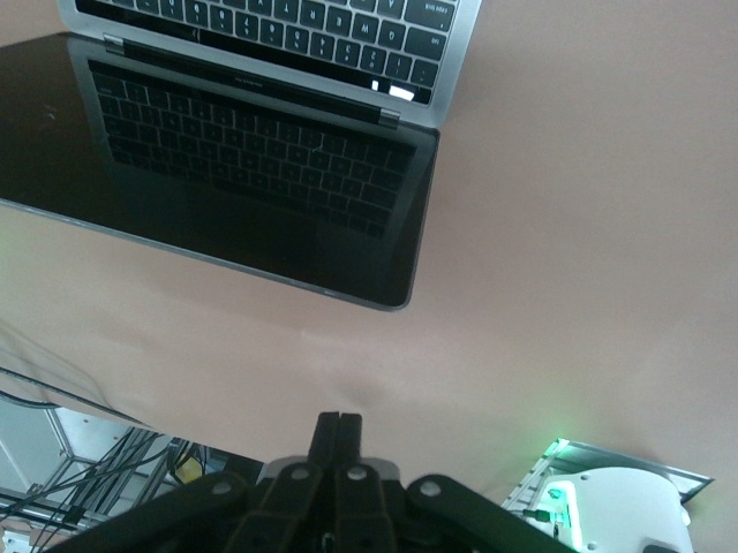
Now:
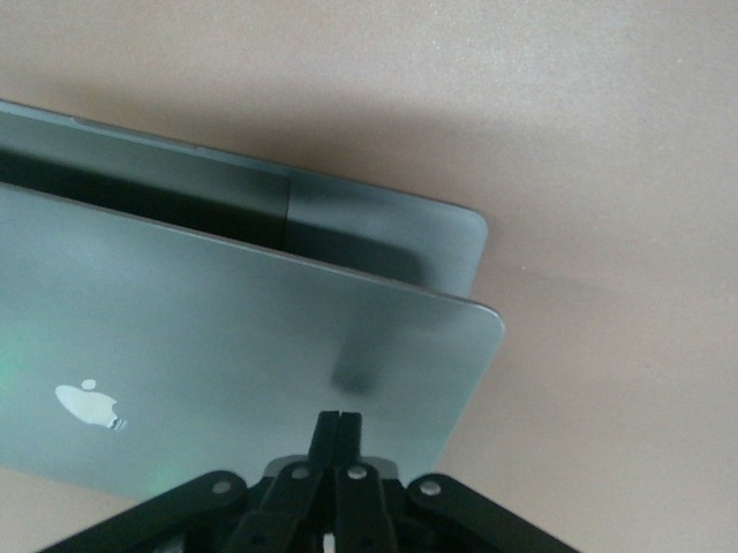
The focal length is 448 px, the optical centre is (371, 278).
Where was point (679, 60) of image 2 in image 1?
out of view
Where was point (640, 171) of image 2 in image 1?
out of view
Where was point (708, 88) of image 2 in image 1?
out of view
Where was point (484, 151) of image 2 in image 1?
out of view
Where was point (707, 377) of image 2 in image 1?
out of view
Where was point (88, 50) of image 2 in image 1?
out of view
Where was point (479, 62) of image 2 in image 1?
out of view
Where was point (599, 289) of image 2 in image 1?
out of view
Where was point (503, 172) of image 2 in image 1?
out of view
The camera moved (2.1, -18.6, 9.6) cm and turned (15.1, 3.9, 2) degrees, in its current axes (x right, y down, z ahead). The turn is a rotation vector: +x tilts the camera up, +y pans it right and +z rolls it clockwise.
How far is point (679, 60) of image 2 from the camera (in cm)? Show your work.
Match in image 1: out of view, so can't triangulate
Depth ≈ 16.3 cm
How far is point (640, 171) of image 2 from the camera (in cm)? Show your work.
Match in image 1: out of view, so can't triangulate
Depth ≈ 17.8 cm
